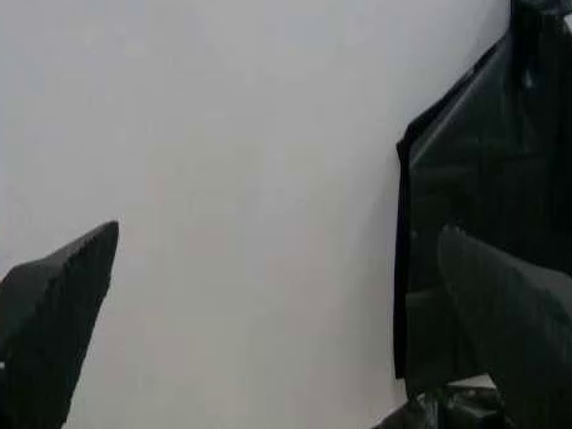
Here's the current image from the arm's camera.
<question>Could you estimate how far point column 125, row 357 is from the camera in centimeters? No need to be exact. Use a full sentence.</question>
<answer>The depth at point column 125, row 357 is 61cm.</answer>
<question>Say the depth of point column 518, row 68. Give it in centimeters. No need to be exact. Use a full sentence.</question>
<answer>Along the camera's viewing axis, point column 518, row 68 is 52cm out.</answer>
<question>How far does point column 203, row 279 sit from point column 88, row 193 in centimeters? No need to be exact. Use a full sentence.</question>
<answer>A straight line from point column 88, row 193 to point column 203, row 279 would be 19cm long.</answer>
